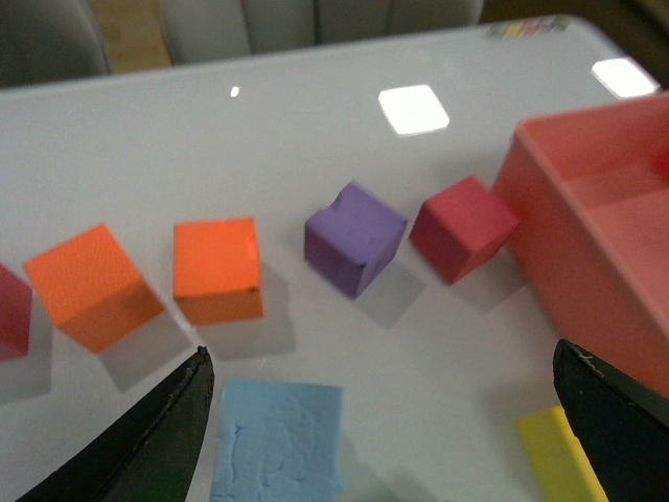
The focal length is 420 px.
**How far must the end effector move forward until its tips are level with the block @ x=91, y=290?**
~15.0cm

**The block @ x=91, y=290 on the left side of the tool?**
yep

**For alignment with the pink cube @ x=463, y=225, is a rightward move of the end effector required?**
yep

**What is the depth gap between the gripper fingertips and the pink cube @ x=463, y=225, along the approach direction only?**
~22.4cm

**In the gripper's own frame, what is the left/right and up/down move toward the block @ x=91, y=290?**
left: 17.0cm / down: 8.7cm

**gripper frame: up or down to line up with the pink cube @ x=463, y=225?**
down

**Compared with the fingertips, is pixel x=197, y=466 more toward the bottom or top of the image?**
bottom

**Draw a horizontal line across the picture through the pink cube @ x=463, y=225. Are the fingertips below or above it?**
below

